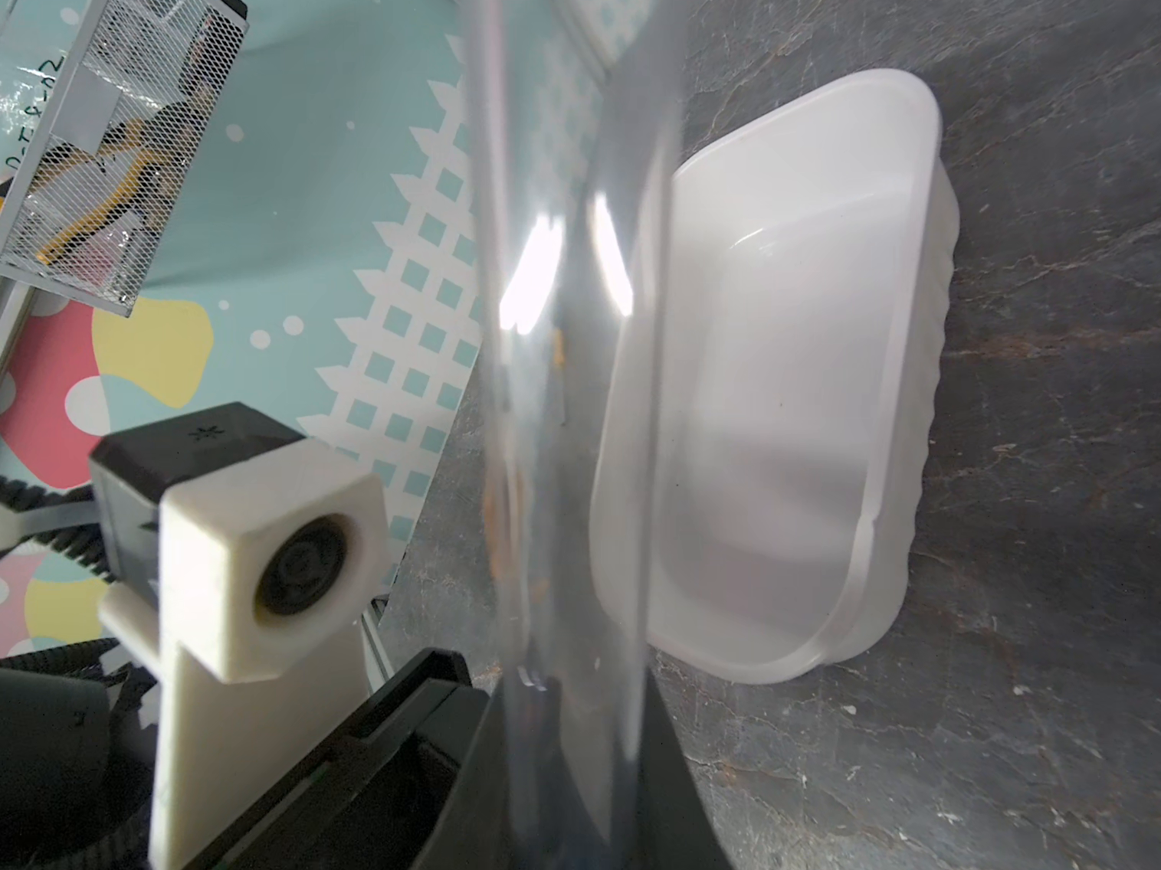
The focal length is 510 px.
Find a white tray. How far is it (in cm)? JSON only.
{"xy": [814, 204], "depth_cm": 28.9}
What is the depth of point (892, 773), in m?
0.19
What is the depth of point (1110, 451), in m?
0.17
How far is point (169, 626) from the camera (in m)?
0.09
